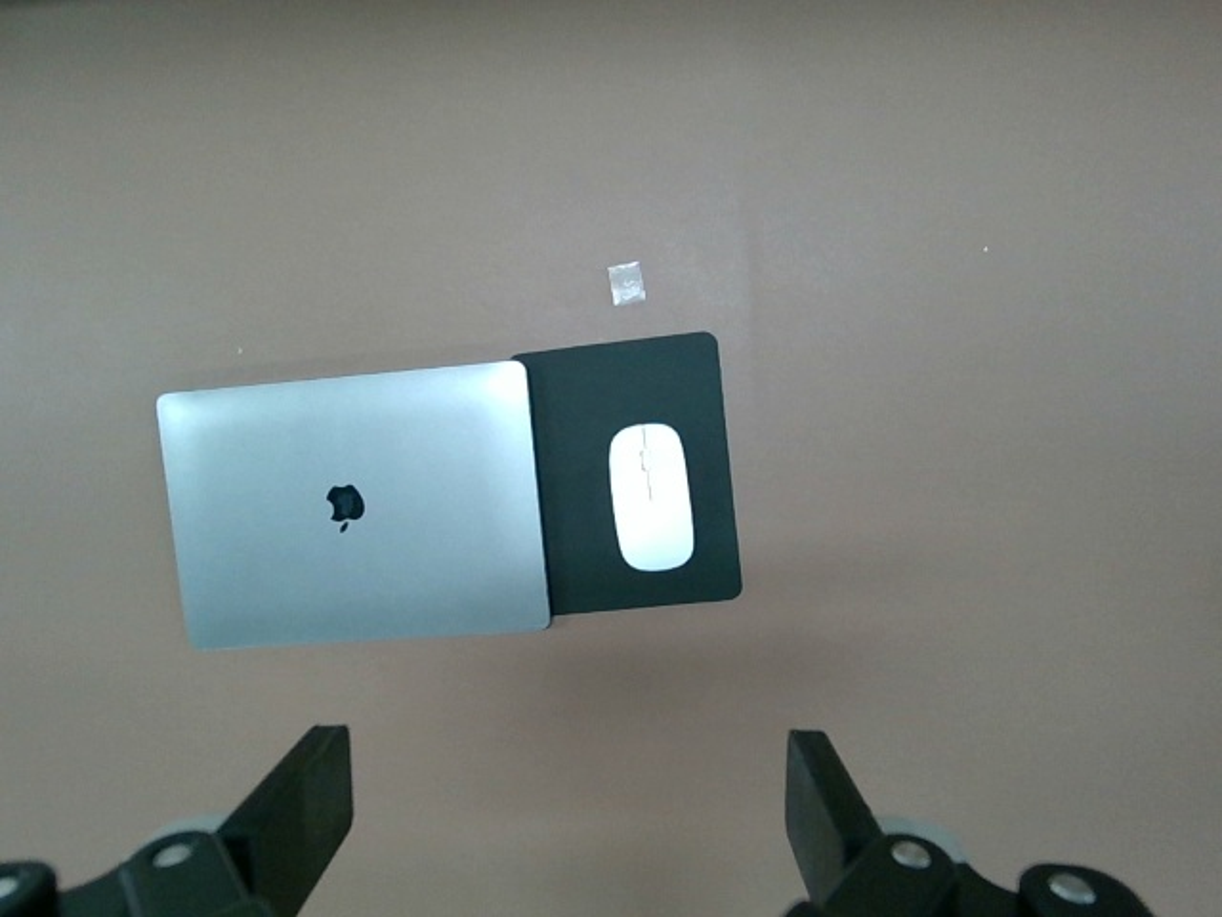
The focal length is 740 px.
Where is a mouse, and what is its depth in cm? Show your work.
Location: (652, 501)
Opposite edges: (642, 425), (659, 569)
Span in the image = √((659 - 642)² + (569 - 425)²) = 145 px
True span ≈ 11.2 cm
Depth = focal length · true span / span in the image = 740 · 11.2 / 145 = 57.2 cm
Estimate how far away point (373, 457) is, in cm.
57.5
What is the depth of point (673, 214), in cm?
55.2
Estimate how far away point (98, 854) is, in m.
0.64
